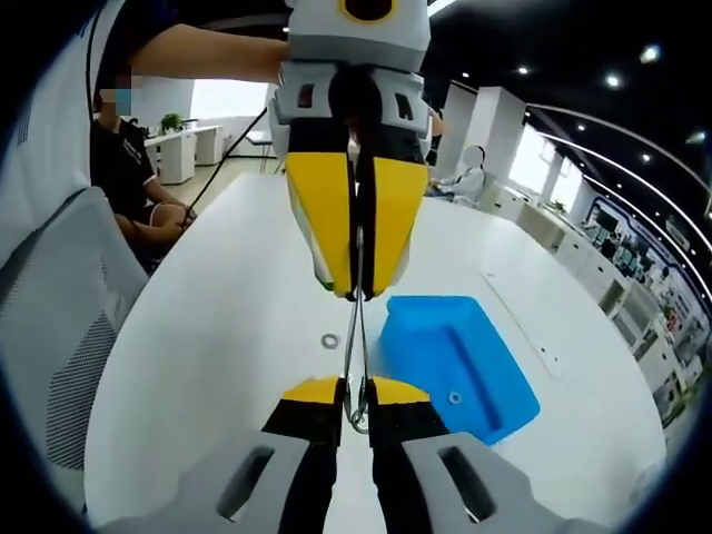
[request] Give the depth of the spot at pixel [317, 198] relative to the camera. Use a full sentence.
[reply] The image puts the spot at pixel [317, 198] at a depth of 2.7 inches.
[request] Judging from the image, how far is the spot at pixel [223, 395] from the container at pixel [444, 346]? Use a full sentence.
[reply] A straight line from the spot at pixel [223, 395] to the container at pixel [444, 346] would be 9.6 inches long.
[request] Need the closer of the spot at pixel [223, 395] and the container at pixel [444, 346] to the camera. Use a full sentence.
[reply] Between the spot at pixel [223, 395] and the container at pixel [444, 346], the one that comes first in depth is the spot at pixel [223, 395].
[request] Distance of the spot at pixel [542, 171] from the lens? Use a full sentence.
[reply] Looking through the camera, the spot at pixel [542, 171] is about 145.0 inches away.
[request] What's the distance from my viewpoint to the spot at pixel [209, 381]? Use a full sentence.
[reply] The spot at pixel [209, 381] appears at a camera distance of 6.5 inches.
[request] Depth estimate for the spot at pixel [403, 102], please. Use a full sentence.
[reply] The spot at pixel [403, 102] lies at roughly 3.6 inches from the camera.
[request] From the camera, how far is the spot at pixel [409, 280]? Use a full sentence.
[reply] The spot at pixel [409, 280] lies at roughly 14.0 inches from the camera.
